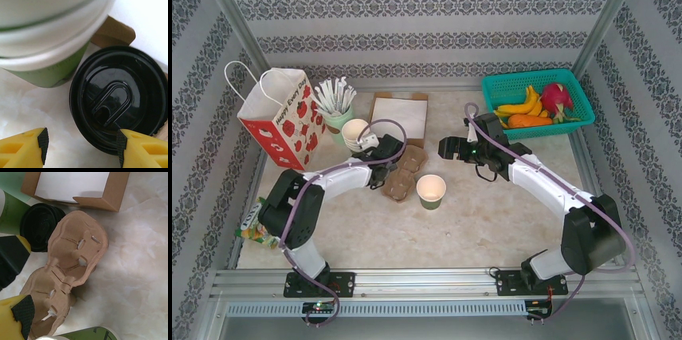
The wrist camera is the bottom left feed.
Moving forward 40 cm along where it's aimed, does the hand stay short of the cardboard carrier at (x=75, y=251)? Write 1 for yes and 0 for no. 0
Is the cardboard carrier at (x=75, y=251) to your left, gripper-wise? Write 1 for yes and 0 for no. 1
